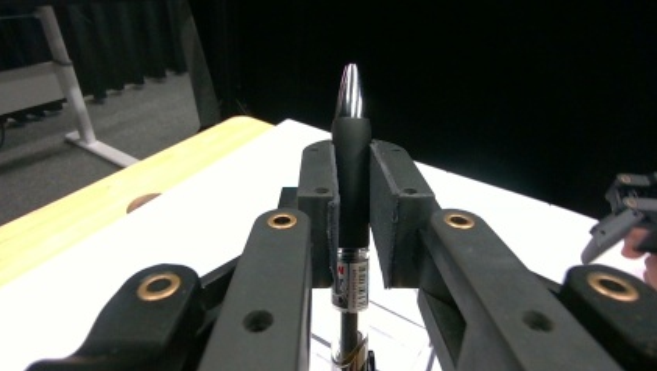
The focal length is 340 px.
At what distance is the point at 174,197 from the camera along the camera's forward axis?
0.356 metres

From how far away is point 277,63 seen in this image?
109.6 centimetres

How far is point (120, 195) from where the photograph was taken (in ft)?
1.221

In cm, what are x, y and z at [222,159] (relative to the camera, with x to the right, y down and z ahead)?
(-13.4, -3.2, 42.7)

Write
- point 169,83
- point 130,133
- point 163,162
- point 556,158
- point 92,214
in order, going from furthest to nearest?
1. point 169,83
2. point 130,133
3. point 556,158
4. point 163,162
5. point 92,214

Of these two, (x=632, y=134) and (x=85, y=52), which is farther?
(x=85, y=52)

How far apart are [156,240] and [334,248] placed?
10.91 inches

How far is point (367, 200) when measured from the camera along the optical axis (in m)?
0.094

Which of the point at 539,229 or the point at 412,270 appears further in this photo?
the point at 539,229

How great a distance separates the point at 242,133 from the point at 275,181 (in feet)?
0.521

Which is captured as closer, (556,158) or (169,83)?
(556,158)

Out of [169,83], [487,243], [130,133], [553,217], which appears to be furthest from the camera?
[169,83]

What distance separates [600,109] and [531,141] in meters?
0.131

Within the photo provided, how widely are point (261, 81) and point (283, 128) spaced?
0.734 metres

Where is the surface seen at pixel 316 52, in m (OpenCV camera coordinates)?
(-0.037, -0.388, 0.985)

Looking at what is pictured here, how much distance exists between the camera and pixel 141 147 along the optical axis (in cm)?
167.3

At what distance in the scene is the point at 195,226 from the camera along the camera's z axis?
1.061ft

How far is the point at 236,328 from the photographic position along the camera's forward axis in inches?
1.86

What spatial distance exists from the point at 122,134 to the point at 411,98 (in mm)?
1574

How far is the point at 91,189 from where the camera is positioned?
0.379m

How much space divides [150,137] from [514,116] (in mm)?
1680

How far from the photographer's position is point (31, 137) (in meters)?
1.670

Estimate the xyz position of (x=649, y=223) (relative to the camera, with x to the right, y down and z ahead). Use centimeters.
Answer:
(20.2, 2.4, 21.2)
